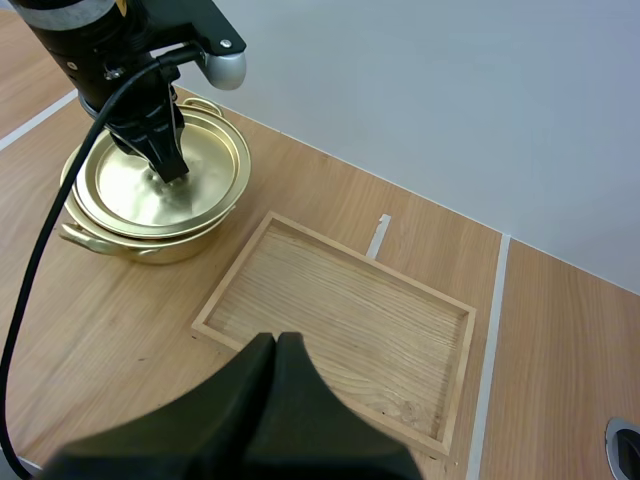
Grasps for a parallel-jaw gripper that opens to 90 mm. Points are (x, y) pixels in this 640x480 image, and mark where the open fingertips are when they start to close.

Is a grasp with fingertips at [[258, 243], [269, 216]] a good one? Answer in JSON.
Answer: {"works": false, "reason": "finger_hits_object"}

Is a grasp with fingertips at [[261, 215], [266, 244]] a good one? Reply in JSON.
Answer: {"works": false, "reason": "slips"}

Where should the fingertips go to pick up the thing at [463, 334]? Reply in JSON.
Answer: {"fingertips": [[358, 241], [359, 285]]}

